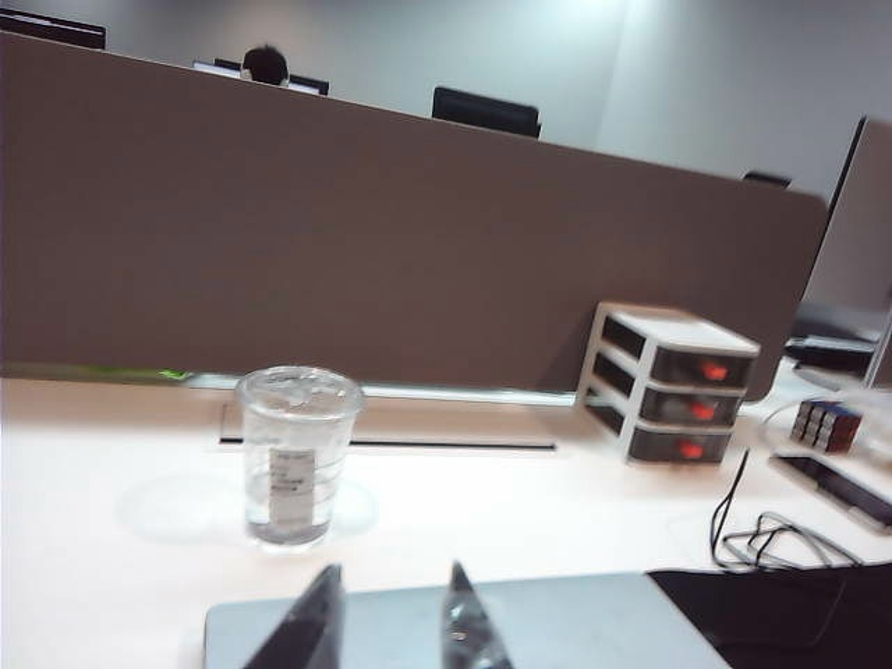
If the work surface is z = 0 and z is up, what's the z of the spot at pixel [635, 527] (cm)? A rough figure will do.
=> 0 centimeters
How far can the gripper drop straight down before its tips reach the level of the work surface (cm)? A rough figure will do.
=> 25 centimeters
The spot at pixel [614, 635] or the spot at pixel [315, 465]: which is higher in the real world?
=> the spot at pixel [315, 465]
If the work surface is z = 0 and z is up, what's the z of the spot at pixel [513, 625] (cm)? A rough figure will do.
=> 2 centimeters
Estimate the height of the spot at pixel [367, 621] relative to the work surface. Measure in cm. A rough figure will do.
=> 2 centimeters
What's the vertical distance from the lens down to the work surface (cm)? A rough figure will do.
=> 31 centimeters
